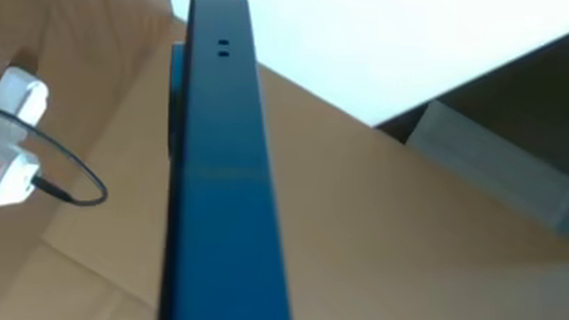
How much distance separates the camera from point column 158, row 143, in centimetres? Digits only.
90.0
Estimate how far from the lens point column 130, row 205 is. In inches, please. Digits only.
35.1
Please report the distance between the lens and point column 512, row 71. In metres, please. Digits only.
0.898
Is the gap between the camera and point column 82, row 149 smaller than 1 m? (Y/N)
Y
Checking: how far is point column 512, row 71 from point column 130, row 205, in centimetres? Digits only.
59.2
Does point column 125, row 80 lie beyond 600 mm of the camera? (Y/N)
Y
